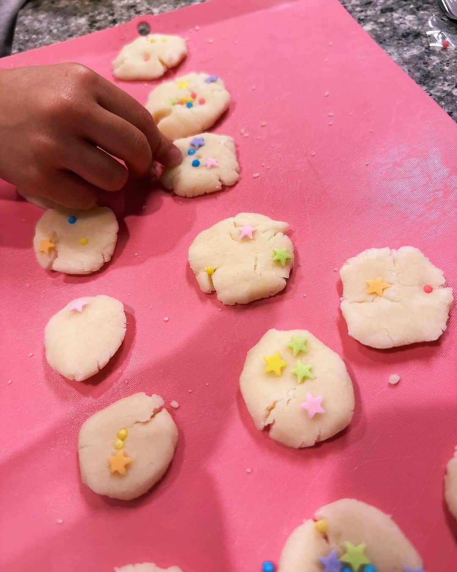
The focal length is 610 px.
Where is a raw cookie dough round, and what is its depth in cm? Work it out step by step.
Pixel: (296, 387)
Endpoints: (260, 340), (333, 434)
Apparent size = sqrt((333 - 260)^2 + (434 - 340)^2) = 119 px
Actual size: about 4.8 cm
Depth = focal length * actual size / apparent size = 610 * 4.8 / 119 = 24.6 cm
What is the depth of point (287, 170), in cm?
30.4
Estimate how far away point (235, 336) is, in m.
0.267
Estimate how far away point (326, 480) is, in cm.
23.5
